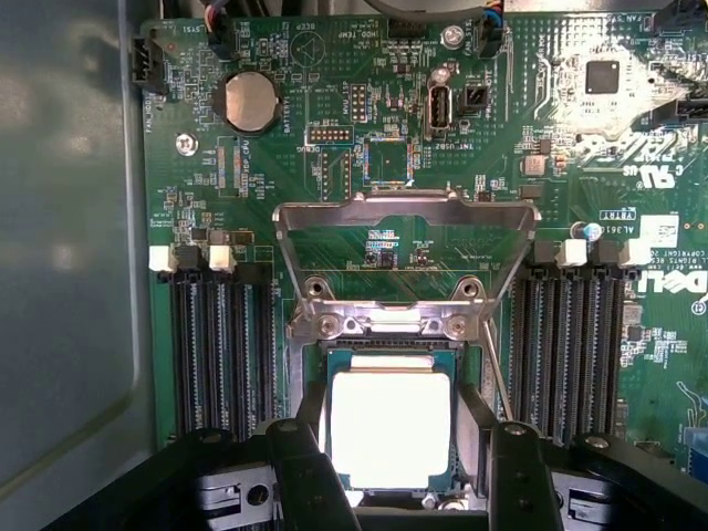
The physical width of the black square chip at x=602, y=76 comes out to 1.1 cm.
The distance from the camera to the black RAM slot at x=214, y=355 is 16.0 cm.
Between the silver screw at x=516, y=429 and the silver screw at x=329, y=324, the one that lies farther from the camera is the silver screw at x=329, y=324.
